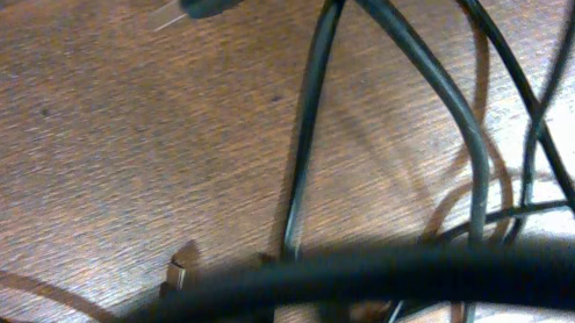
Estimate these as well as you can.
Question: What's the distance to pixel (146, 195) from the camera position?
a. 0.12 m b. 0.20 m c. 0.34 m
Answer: a

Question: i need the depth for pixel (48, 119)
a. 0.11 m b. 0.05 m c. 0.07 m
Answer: a

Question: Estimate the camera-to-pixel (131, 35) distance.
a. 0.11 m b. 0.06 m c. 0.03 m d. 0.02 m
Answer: a

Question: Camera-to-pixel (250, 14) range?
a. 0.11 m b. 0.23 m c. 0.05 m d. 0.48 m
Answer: a

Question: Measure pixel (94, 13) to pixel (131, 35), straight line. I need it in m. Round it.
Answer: 0.01 m

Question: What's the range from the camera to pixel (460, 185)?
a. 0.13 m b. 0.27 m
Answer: a

